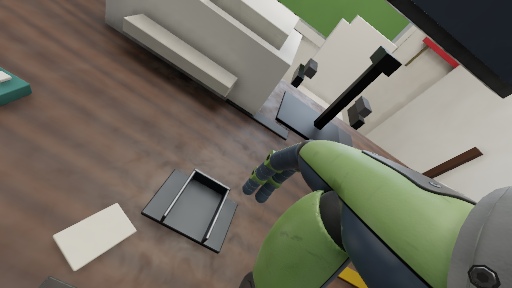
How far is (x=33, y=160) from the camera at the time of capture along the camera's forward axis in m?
0.27

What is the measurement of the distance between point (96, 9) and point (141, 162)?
47.2cm

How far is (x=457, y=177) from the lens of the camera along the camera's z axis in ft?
4.52

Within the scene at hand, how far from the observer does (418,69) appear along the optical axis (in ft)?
6.71

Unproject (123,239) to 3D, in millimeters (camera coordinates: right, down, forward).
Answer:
(-172, 124, 267)

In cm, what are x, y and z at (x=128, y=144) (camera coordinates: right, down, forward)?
(-21.8, 0.1, 35.1)

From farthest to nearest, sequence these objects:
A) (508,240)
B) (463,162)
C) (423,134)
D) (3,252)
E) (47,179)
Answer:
(423,134) → (463,162) → (47,179) → (3,252) → (508,240)

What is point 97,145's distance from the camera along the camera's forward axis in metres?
0.33

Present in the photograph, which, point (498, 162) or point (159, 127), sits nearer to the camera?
point (159, 127)

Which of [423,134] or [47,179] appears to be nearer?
[47,179]

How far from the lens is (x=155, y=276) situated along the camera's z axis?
10.34 inches

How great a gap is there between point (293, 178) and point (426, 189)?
45.9 centimetres

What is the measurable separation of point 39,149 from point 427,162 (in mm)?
2135

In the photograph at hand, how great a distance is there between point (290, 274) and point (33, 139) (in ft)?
1.28

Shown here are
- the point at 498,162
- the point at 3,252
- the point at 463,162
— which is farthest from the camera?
the point at 463,162

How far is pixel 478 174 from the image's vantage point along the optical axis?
1.28 meters

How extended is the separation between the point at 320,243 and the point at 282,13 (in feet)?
2.06

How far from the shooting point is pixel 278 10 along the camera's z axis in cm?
55.8

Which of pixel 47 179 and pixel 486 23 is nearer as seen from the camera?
pixel 47 179

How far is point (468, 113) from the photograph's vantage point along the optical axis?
5.095ft

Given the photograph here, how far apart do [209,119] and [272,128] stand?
18.0cm

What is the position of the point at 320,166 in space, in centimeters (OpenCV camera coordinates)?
(2.9, 1.0, 9.4)

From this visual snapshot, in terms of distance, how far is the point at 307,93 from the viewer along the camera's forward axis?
1.54 metres
